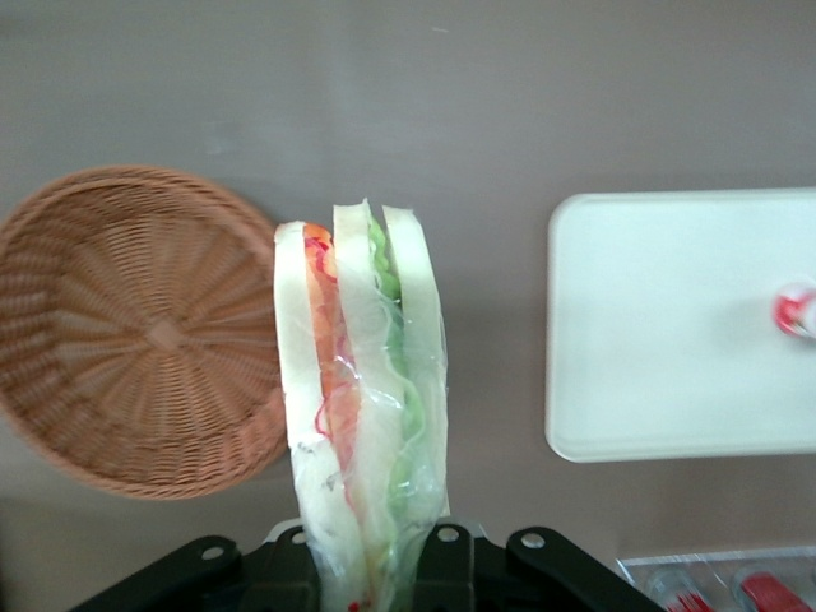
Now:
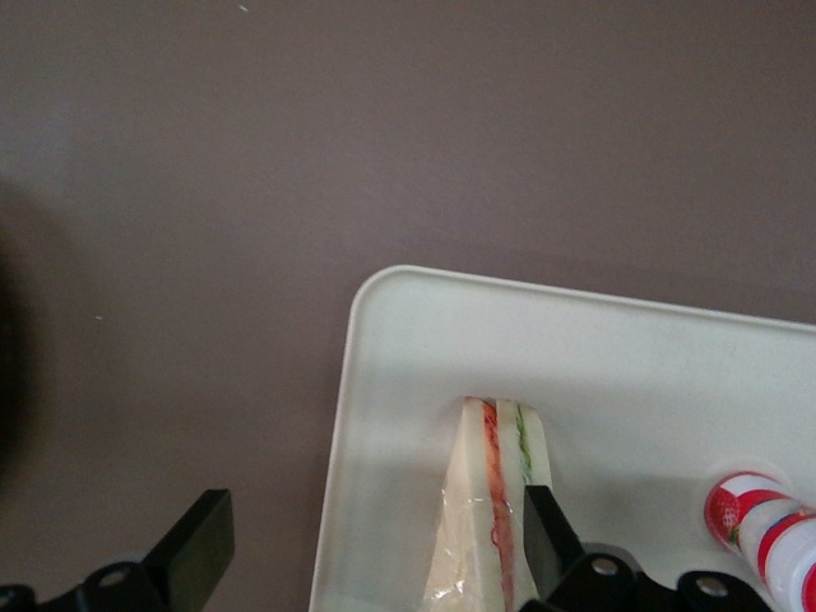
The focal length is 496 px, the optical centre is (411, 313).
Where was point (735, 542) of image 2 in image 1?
[799, 325]
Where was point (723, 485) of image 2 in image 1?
[781, 293]
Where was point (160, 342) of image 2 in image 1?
hidden
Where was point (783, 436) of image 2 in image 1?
[812, 258]
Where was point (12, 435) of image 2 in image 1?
hidden
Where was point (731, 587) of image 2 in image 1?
on the gripper
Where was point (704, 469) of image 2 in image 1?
[768, 288]
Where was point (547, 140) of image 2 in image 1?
[652, 94]
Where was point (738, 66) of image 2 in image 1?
[770, 23]
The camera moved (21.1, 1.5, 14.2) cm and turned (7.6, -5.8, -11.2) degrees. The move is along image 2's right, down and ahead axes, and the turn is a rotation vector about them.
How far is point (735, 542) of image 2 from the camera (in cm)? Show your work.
Match in image 1: (799, 325)
Lens distortion: small
With the camera's turn undone = (799, 325) rotated by (-7.6, 5.8, 11.2) degrees = (880, 485)
Parallax in x = 880 − 735 = 145 px
Pixels from centre = 880 − 411 = 469 px
Depth = (focal length × move right − pixels from centre × move ahead) / parallax = (496 × 21.1 − 469 × 14.2) / 145 = (10465.6 − 6659.8) / 145 = 3805.8 / 145 = 26.2 cm
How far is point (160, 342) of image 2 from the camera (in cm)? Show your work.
Match in image 1: hidden, so can't triangulate
Estimated depth ≈ 32.6 cm
